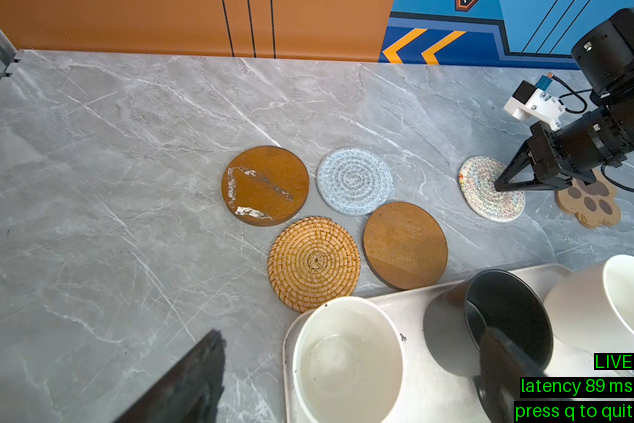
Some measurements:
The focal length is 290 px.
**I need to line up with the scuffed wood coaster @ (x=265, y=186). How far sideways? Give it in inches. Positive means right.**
-4.3

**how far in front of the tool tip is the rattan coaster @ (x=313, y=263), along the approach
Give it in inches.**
8.1

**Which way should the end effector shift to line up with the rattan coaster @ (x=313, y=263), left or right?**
left

